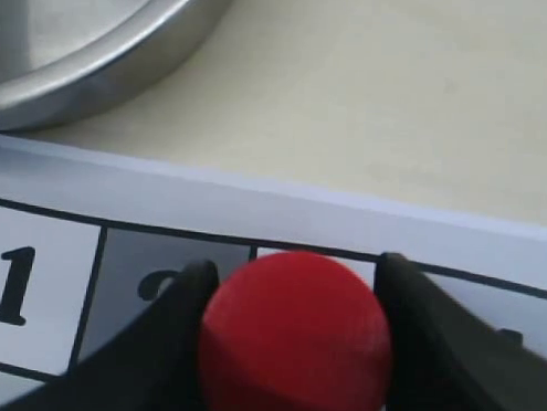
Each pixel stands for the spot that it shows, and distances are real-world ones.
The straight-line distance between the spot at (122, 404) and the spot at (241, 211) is 4 inches.
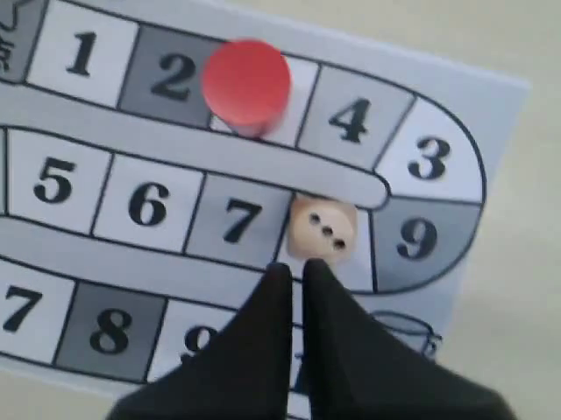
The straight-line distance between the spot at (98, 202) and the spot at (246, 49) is 4 inches.
